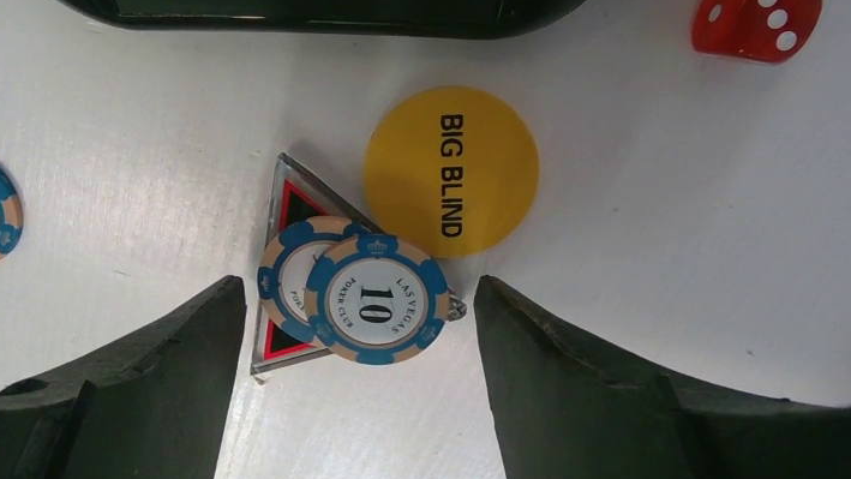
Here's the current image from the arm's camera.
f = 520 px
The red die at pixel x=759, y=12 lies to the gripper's right.
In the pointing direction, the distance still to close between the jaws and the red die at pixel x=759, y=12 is 0.025 metres.
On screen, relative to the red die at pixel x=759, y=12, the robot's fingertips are lower.
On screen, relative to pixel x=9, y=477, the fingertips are higher.
